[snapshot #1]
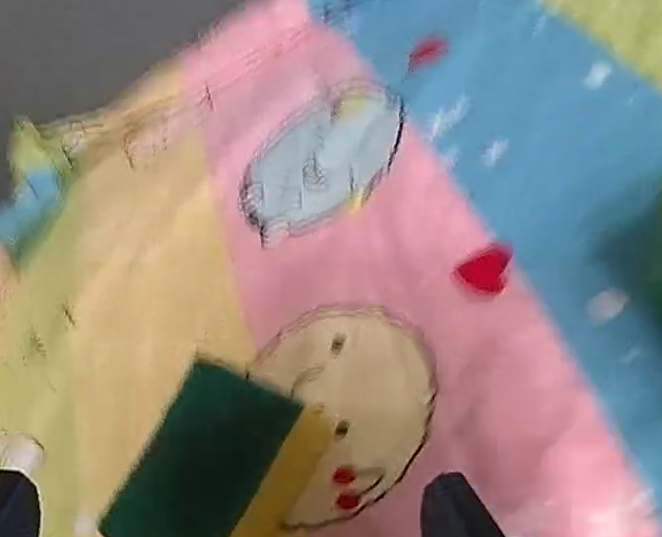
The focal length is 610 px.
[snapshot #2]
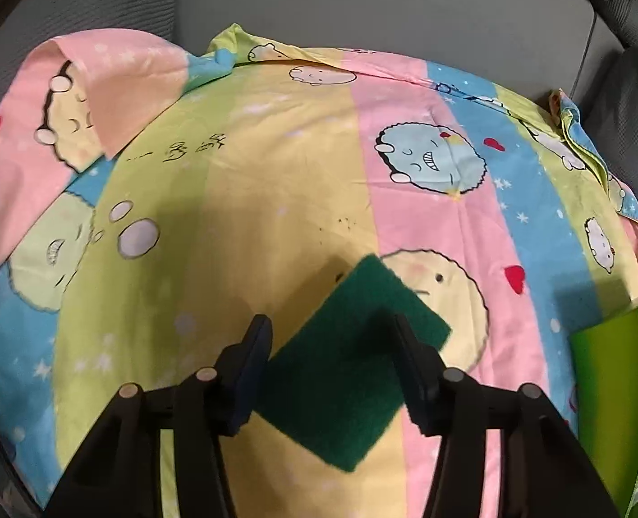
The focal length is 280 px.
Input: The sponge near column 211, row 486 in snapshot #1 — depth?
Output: 8.2 inches, roughly.
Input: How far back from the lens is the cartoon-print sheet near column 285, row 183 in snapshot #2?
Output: I'd estimate 7.2 inches.
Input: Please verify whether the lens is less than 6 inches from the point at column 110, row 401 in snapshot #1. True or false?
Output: False.
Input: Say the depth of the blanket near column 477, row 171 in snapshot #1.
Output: 10.7 inches from the camera.
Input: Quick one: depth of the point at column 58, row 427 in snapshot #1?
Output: Its depth is about 11.7 inches.
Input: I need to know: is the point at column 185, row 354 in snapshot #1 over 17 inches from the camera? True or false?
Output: False.
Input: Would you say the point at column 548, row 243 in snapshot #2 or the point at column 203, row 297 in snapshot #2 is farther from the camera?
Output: The farther one is the point at column 548, row 243 in snapshot #2.
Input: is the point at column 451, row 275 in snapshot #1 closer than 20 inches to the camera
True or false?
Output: True.
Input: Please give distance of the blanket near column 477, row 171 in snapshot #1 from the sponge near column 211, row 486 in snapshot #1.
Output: Somewhere around 7.0 inches.
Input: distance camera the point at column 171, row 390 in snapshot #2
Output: Its depth is about 2.9 inches.
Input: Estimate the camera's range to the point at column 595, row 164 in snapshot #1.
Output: It's 9.6 inches away.
